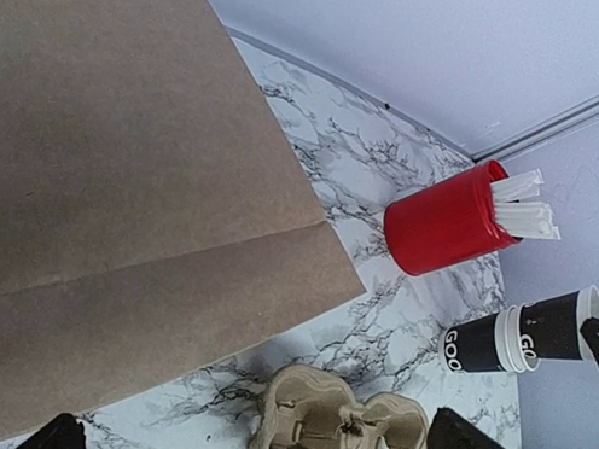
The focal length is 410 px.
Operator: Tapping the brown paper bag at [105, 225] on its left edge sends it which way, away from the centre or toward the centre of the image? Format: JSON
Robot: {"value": "toward the centre"}
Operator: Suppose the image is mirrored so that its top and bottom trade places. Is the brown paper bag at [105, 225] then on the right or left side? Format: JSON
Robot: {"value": "left"}
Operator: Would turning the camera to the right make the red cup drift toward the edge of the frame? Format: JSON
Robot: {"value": "no"}
